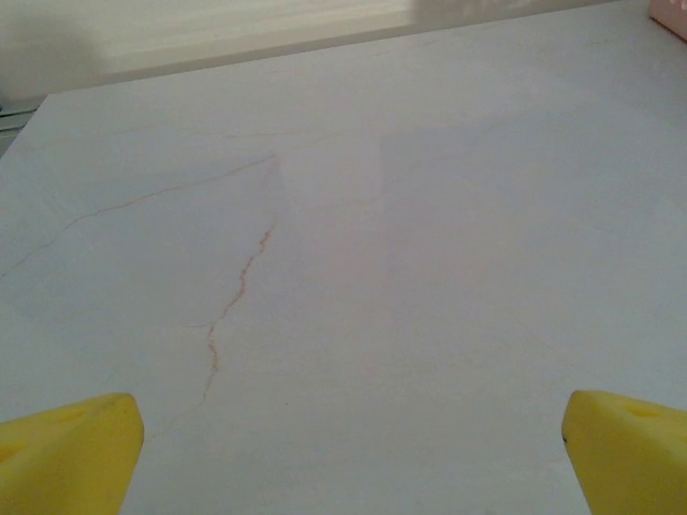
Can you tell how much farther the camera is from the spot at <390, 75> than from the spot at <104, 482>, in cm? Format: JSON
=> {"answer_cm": 23.8}
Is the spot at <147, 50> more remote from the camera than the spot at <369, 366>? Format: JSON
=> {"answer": true}
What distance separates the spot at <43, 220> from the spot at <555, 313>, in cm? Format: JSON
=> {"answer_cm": 28.8}
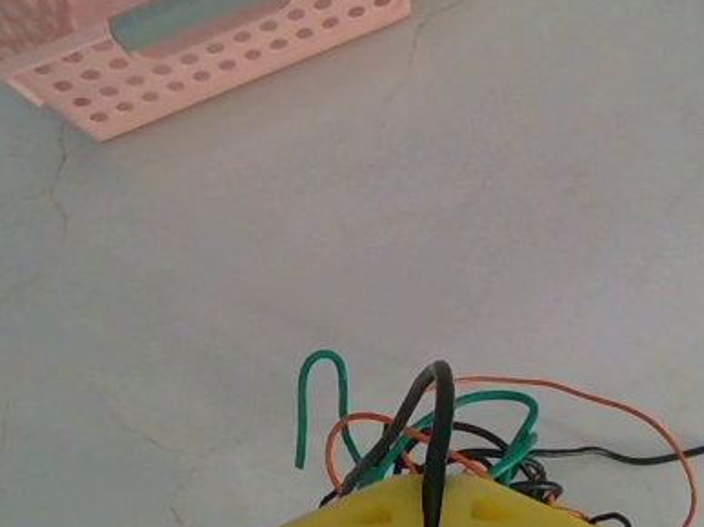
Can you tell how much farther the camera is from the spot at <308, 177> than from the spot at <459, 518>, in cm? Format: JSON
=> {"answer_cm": 29.2}
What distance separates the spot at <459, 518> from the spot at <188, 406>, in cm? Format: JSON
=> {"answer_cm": 28.1}
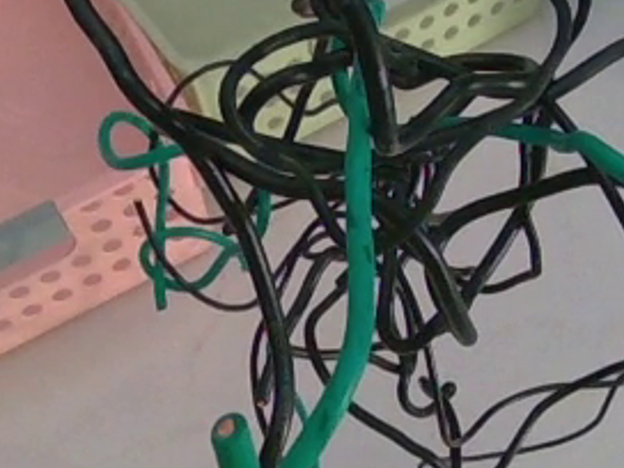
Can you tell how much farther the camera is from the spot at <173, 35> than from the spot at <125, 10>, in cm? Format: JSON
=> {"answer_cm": 10.4}
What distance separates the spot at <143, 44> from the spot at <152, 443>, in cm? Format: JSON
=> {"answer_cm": 17.3}
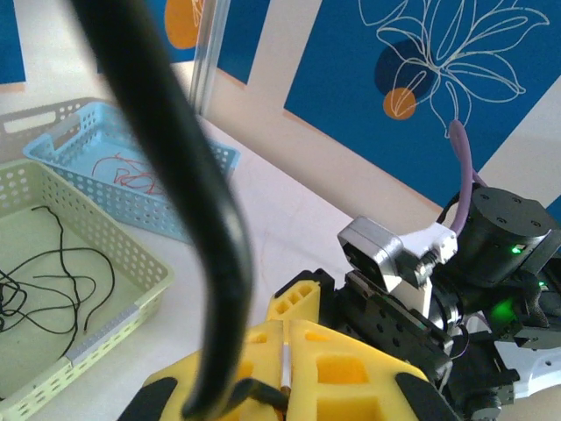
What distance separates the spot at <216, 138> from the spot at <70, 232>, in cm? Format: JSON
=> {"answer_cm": 42.5}
